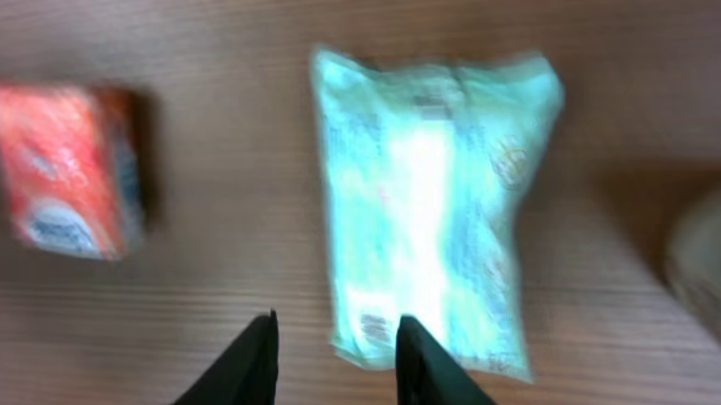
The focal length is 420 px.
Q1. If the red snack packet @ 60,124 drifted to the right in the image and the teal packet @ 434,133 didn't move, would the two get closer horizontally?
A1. yes

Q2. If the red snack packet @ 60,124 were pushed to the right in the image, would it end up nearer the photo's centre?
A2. yes

